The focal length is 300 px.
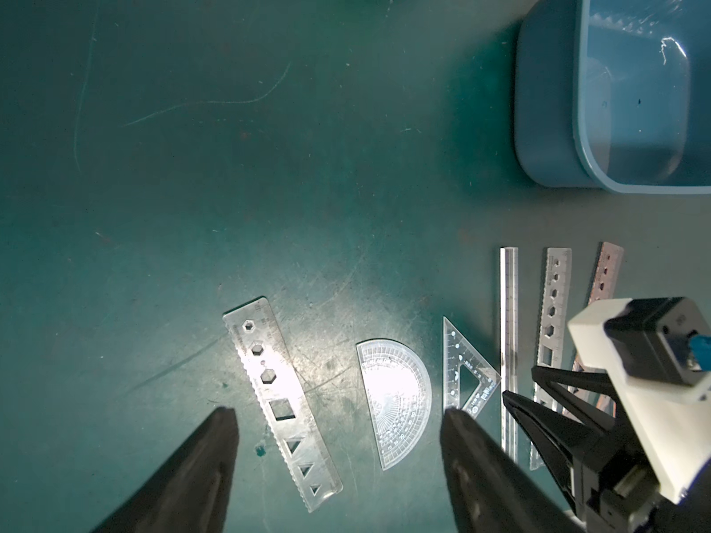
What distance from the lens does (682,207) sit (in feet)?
1.154

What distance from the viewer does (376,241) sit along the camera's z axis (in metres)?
0.229

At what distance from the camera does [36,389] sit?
0.547 ft

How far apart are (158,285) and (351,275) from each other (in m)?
0.128

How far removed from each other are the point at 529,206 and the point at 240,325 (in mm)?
262

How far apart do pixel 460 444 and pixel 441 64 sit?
0.803ft

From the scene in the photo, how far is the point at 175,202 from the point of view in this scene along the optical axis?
180mm

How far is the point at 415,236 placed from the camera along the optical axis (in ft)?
0.787

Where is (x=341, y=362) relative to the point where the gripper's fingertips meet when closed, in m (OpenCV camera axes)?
(-0.007, 0.020, 0.134)

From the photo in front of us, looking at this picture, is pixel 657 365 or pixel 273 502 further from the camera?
pixel 273 502

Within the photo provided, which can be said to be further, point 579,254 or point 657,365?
point 579,254

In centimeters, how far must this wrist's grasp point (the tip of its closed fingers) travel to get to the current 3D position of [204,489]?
4.0

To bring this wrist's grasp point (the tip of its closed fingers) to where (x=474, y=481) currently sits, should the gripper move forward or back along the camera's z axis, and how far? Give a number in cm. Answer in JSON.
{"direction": "back", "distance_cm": 1.7}

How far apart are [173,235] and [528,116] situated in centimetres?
27.2

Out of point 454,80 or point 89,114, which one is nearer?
point 89,114

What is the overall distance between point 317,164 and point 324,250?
0.057 meters

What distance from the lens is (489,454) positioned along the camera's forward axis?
0.075 m

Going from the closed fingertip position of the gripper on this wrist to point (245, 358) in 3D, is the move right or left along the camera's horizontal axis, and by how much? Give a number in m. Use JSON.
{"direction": "left", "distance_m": 0.072}

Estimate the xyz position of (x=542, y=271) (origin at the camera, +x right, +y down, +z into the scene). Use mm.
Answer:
(175, 3, 290)

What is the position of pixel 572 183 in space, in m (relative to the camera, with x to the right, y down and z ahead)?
(0.165, -0.060, 0.235)

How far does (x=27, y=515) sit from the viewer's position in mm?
173

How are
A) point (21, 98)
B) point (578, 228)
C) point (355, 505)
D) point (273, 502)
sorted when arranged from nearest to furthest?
point (21, 98) → point (273, 502) → point (355, 505) → point (578, 228)

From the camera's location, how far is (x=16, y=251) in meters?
0.156

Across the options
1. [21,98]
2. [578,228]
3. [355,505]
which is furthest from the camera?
[578,228]

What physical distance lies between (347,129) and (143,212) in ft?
0.468

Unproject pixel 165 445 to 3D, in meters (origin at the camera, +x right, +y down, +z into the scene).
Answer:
(-0.126, 0.111, 0.194)

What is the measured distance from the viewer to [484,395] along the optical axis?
0.926ft
